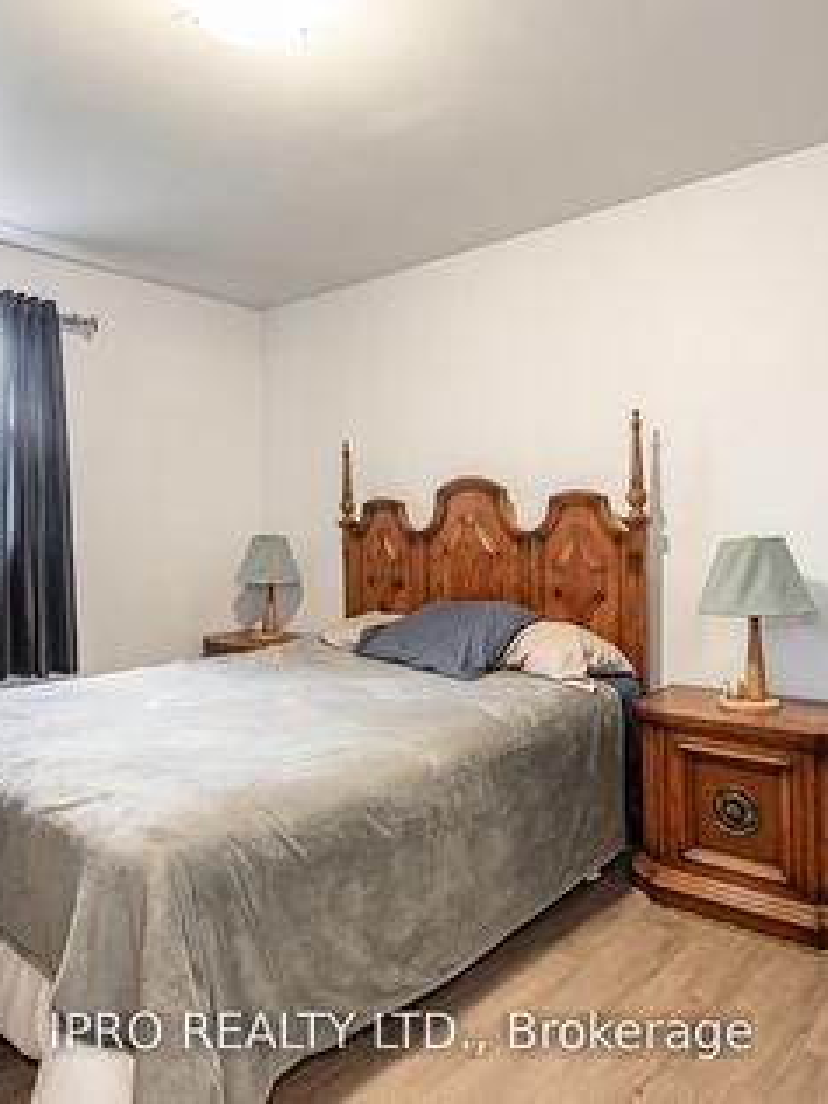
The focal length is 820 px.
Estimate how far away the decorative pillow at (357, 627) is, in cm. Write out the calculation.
Endpoints: (319, 640), (403, 614)
Actual size ≈ 38.0 cm
Apparent size = √((403 − 319)² + (640 − 614)²) = 88 px
Depth = focal length × actual size ÷ apparent size = 820 × 38.0 ÷ 88 = 354.1 cm
